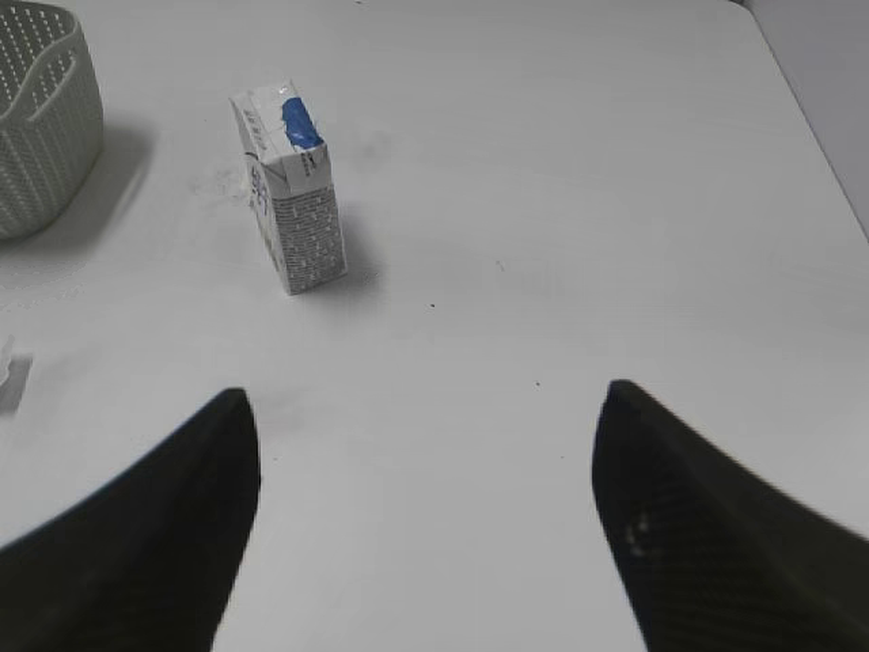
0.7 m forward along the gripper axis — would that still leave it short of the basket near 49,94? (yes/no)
No
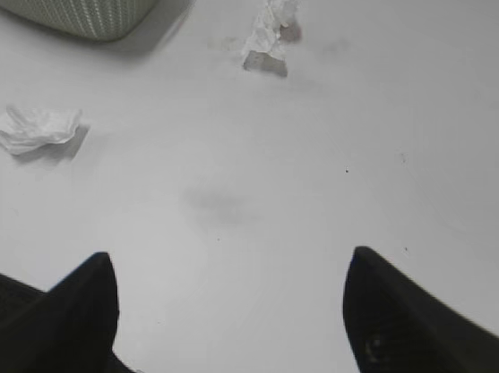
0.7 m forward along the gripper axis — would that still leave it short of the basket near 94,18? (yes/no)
No
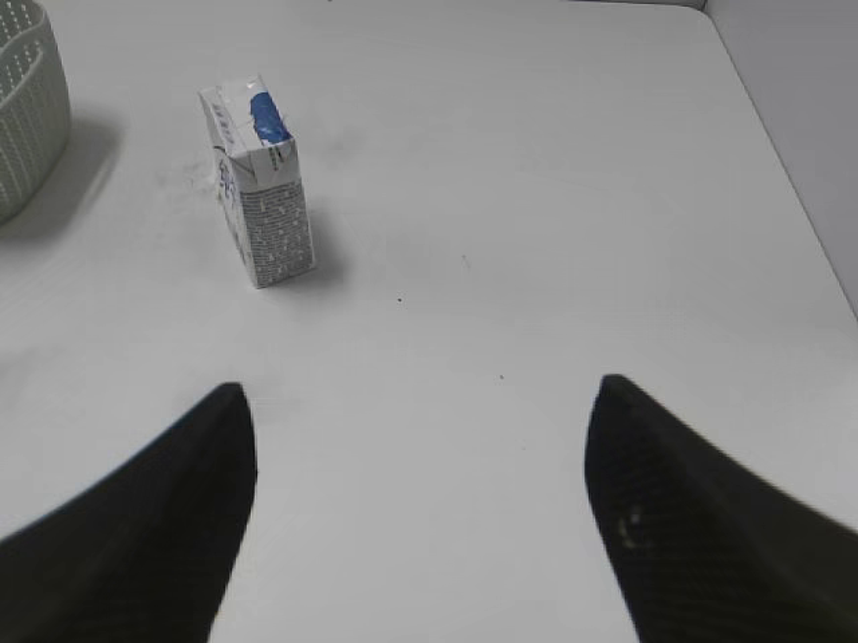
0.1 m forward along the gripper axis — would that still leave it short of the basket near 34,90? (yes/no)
Yes
